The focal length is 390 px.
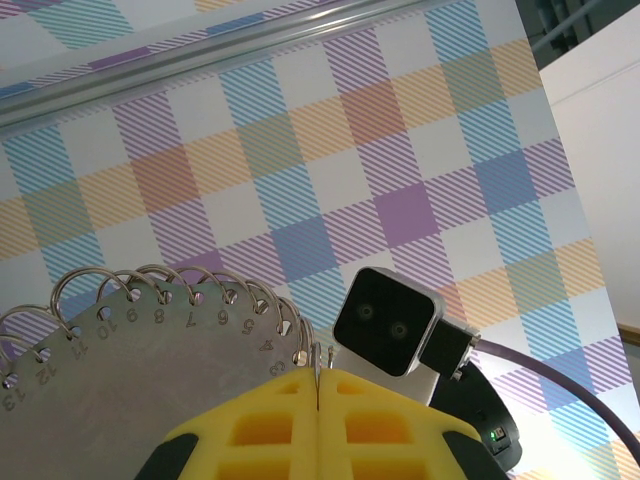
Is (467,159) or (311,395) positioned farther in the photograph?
(467,159)

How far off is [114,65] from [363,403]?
65.9 centimetres

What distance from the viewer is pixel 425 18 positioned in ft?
2.096

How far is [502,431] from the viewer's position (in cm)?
23.1

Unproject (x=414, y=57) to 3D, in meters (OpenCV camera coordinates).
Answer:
(0.164, -0.301, 0.639)

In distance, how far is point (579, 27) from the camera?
209.9 cm

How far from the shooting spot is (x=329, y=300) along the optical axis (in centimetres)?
64.1

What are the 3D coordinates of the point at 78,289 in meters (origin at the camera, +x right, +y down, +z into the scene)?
(-0.374, 0.076, 0.617)

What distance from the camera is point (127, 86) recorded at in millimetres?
597

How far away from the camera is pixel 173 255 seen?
626 millimetres

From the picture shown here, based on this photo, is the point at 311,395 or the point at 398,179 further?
the point at 398,179

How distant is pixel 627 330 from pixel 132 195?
2401 millimetres

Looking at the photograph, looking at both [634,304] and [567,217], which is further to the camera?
[634,304]

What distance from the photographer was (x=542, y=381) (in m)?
0.660

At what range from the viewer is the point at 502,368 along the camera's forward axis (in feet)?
2.152

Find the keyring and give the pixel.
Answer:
[53, 303]

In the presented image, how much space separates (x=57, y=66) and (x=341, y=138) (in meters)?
0.419

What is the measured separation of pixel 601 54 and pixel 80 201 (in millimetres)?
2112
